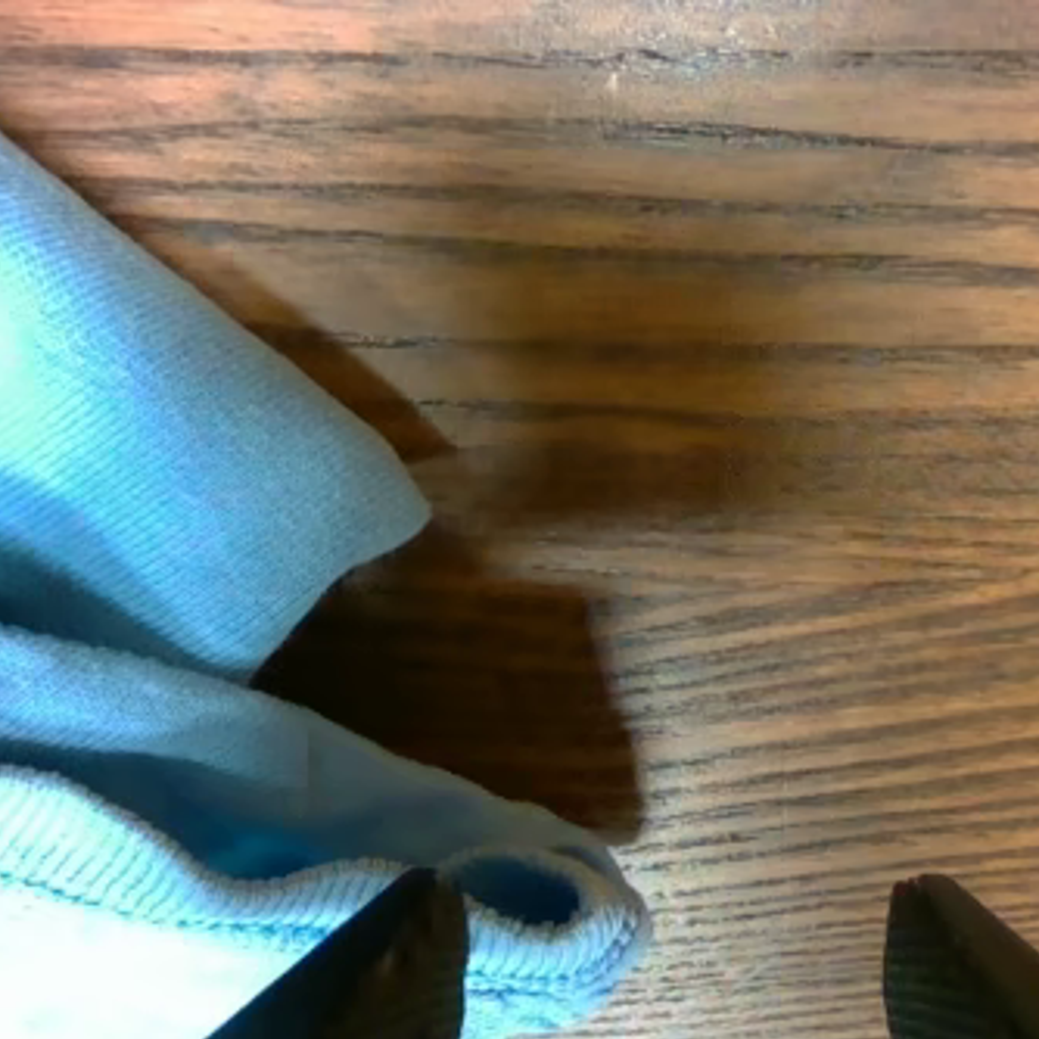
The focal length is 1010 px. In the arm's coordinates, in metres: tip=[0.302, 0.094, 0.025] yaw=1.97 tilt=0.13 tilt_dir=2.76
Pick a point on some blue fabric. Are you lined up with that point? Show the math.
Blue fabric: pixel (35, 838)
Spot straight below the gripper: (647, 748)
Offset right in the picture ≈ -0.056 m
Offset up in the picture ≈ 0.011 m (as if seen from straight overhead; perspective puts the point's pixel below the landing spot)
Picture right, in the arm's axes = (cos(yaw), sin(yaw)) = (cos(1.97), sin(1.97)) = (-0.389, 0.921)
Picture up, in the arm's axes = (-sin(yaw), cos(yaw)) = (-0.921, -0.389)
Move = offset right × picture right + offset up × picture up = -0.056 × (-0.389, 0.921) + 0.011 × (-0.921, -0.389) = (0.012, -0.056) m
New position = tip + move = (0.302, 0.094) + (0.012, -0.056) = (0.314, 0.038) m
Distance to move = √(0.012² + (-0.056)²) = 0.057 m
Lined up (within 0.02 m)? 0.057 ≥ 0.02, so no
